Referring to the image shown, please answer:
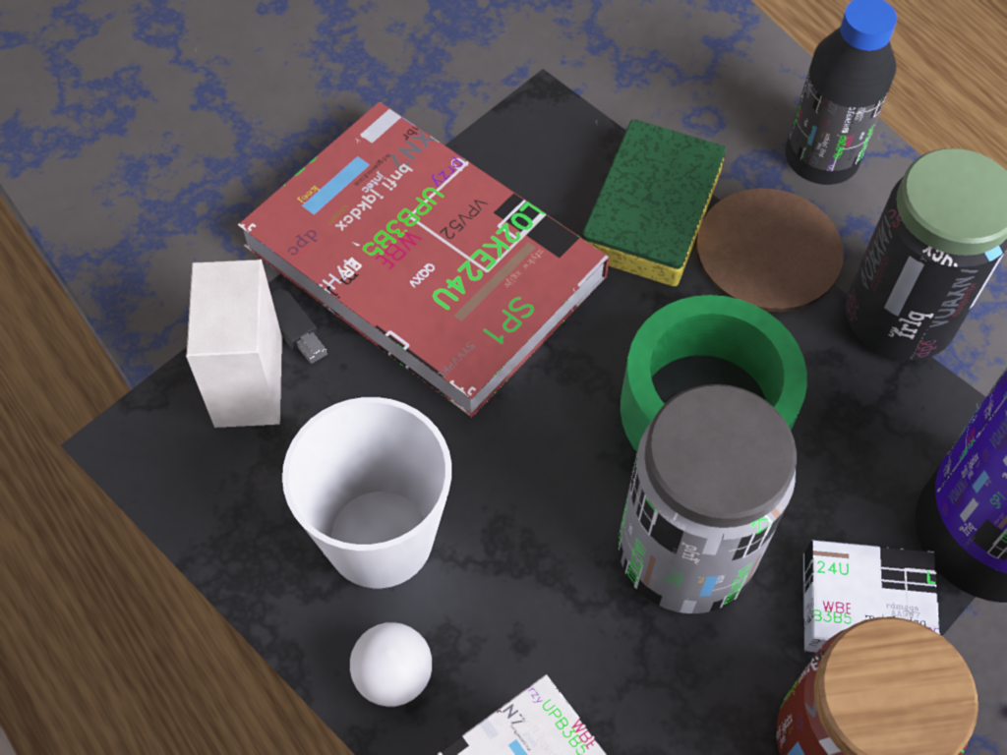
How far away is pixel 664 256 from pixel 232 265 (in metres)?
0.261

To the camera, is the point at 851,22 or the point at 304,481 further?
the point at 851,22

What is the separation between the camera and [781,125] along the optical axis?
35.45 inches

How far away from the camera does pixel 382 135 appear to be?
33.96 inches

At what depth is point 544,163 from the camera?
0.882m

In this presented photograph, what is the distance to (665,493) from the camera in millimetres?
626

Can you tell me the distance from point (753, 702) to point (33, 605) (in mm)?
1195

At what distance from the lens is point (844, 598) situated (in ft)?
2.336

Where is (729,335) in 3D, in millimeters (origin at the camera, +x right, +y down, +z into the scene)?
(134, -25, 787)

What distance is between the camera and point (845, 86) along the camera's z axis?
0.797 meters

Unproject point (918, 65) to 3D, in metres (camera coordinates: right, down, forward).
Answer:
(0.656, -0.494, 2.103)

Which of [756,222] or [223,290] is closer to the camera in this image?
[223,290]

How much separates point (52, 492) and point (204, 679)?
33.4 cm

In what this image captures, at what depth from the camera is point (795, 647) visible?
0.722 meters

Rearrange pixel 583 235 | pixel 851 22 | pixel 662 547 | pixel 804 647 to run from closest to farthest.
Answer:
pixel 662 547 < pixel 804 647 < pixel 851 22 < pixel 583 235

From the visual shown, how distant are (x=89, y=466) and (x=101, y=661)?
935 millimetres

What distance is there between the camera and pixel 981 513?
676 mm
